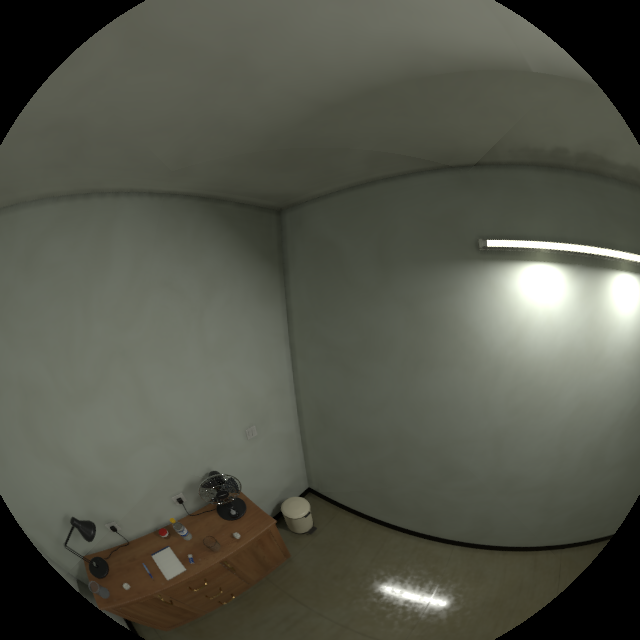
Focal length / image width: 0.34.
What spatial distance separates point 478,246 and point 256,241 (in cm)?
124.8

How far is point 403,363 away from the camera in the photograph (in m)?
1.09

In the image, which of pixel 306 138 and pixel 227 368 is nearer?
pixel 306 138

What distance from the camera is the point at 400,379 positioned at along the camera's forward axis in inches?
43.95

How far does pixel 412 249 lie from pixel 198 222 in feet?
3.68

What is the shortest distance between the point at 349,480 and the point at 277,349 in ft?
4.14

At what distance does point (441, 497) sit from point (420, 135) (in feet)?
6.63

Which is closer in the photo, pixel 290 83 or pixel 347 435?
pixel 290 83

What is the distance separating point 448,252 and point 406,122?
1.957 ft

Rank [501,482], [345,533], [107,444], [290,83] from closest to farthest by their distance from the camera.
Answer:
[290,83] → [107,444] → [501,482] → [345,533]

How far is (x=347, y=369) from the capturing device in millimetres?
1324

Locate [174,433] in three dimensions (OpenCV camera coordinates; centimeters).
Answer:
(-79.2, 61.8, 89.9)

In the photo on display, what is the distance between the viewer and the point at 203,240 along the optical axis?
1022 millimetres

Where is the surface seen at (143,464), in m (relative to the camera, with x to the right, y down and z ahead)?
(-0.942, 0.771, 0.716)

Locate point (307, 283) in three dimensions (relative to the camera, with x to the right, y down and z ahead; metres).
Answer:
(-0.081, -0.235, 1.402)

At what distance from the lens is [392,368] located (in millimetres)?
1137

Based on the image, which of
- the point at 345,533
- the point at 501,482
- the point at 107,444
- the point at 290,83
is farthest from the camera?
the point at 345,533

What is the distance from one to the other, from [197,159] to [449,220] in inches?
44.14

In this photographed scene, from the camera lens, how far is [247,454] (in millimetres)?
1291

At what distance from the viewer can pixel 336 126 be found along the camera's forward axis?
54.5cm

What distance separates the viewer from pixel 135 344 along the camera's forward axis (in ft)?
2.52

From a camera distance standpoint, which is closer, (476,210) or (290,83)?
(290,83)

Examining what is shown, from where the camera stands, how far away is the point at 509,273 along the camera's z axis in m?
0.69
